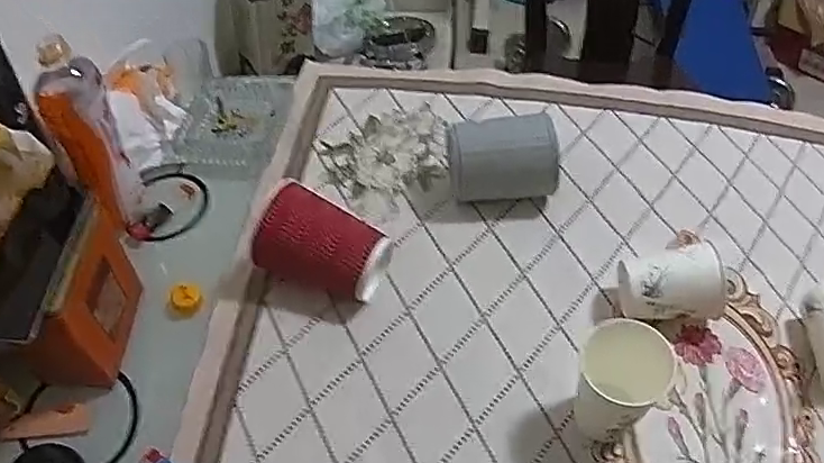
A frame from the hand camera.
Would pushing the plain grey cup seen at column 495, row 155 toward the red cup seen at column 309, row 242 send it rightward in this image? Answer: no
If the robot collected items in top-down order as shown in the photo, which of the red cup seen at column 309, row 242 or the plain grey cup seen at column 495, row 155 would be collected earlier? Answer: the plain grey cup
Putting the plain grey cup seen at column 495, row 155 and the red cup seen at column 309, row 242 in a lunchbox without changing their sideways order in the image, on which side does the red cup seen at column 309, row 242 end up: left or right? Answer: left
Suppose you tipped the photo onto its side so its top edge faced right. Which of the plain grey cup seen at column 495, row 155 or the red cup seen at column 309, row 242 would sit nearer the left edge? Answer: the red cup
